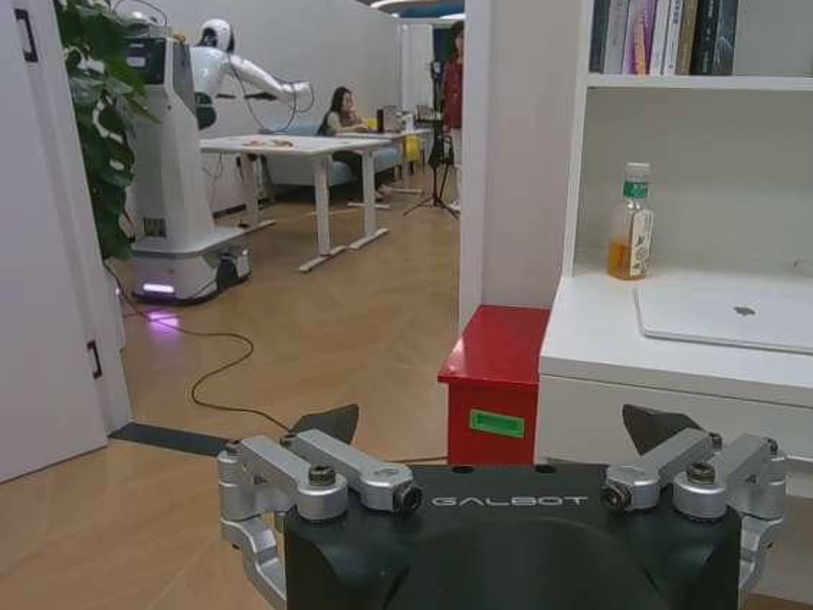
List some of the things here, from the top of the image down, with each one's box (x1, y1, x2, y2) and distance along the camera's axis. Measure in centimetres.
white robot: [128, 19, 312, 304], 276.4 cm
blue sofa: [268, 119, 400, 187], 540.6 cm
white table: [200, 135, 389, 272], 337.2 cm

